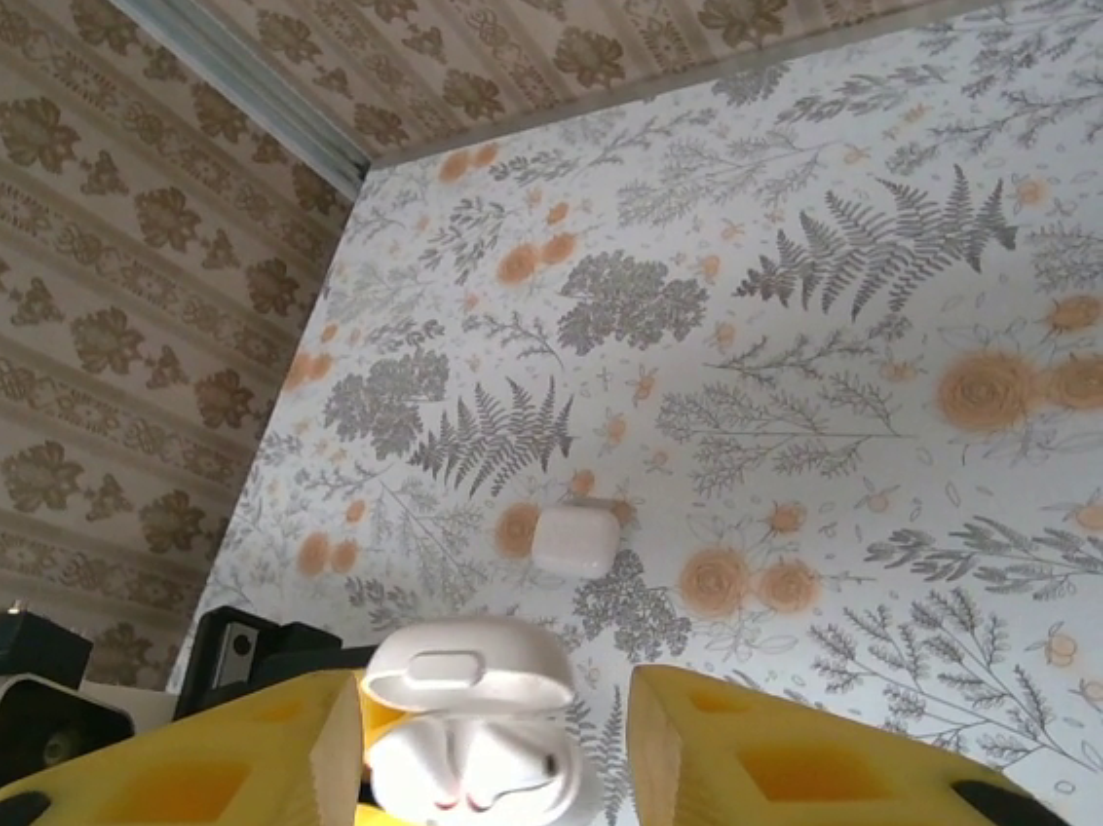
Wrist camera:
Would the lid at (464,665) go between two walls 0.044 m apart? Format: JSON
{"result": true}

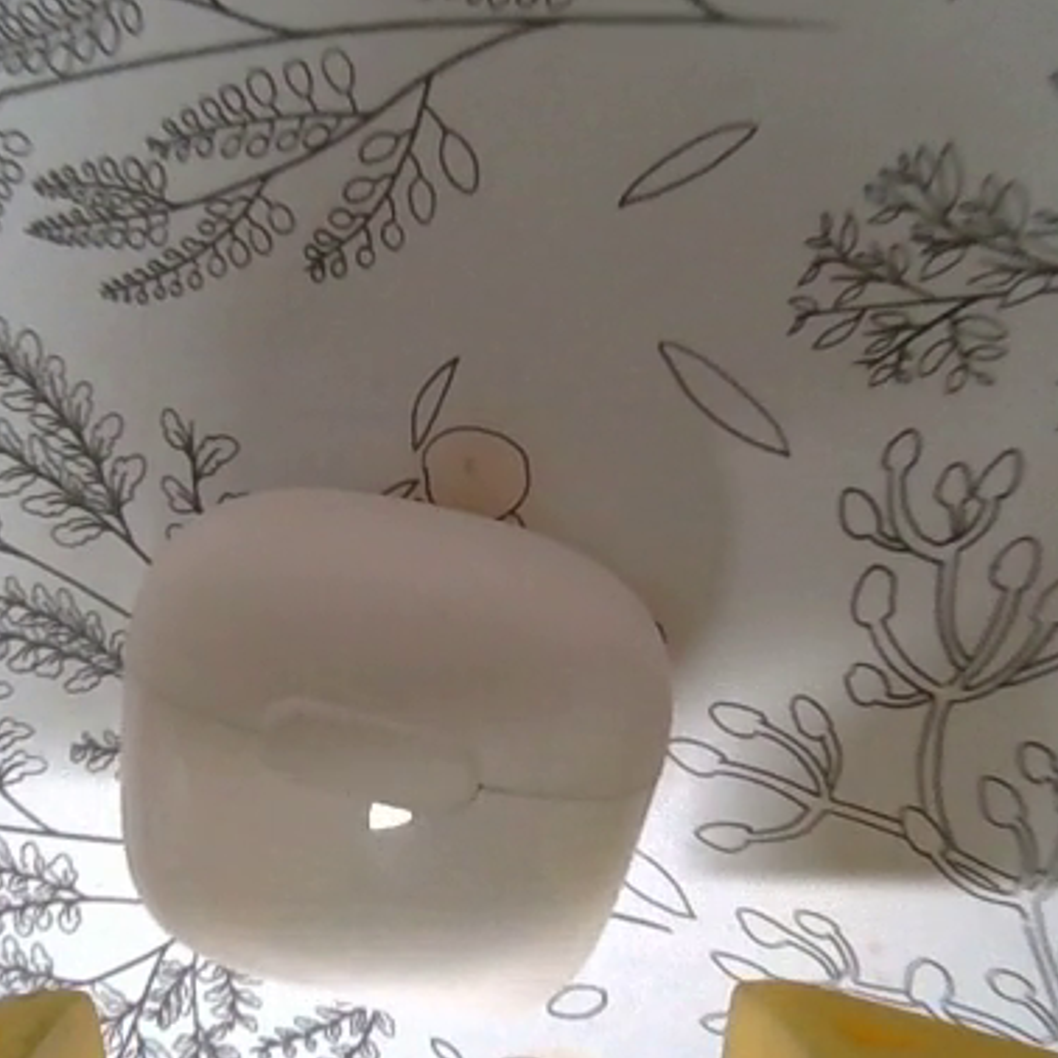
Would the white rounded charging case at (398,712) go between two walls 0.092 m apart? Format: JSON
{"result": true}

